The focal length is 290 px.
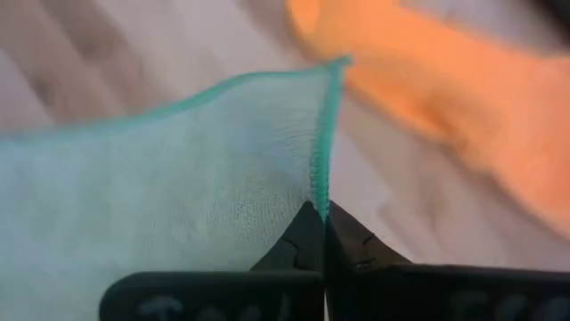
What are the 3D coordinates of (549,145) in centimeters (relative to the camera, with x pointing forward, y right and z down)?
(21.2, 19.4, -1.2)

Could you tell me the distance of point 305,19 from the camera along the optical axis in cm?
22.9

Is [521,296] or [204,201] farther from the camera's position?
[204,201]

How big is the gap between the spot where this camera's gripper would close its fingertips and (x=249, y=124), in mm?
120

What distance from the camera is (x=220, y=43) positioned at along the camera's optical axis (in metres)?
0.244

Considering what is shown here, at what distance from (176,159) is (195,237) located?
0.058 m

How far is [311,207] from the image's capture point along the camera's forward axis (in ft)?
0.322

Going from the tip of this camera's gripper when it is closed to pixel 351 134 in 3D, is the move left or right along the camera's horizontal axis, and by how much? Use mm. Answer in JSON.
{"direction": "right", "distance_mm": 43}

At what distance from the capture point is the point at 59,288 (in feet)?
0.645

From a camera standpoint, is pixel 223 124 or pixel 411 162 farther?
pixel 411 162

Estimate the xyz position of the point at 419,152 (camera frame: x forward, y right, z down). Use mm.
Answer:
(241, 111, -8)

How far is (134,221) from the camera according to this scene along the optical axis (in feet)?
0.677

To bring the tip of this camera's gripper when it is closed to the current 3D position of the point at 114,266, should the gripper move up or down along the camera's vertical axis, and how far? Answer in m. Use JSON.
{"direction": "down", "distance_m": 0.054}

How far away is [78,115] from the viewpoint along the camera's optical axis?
0.224m

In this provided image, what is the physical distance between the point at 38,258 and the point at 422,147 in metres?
0.300

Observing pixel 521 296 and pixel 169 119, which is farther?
pixel 169 119

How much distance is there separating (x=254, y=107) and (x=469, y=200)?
0.628ft

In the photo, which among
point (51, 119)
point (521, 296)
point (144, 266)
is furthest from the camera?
point (51, 119)

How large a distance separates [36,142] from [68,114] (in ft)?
0.096

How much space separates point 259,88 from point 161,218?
120mm

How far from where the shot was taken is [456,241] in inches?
9.11

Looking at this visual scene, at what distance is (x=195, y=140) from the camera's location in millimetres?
213

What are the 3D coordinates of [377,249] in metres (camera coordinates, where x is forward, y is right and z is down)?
(0.068, 0.021, 0.020)

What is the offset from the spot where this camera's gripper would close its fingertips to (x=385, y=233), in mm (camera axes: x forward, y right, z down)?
(119, 68, 37)

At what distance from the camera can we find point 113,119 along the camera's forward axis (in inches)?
8.88

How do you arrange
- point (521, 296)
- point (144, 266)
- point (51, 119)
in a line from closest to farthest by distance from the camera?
point (521, 296) → point (144, 266) → point (51, 119)

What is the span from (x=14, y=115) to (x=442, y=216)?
1.132 ft
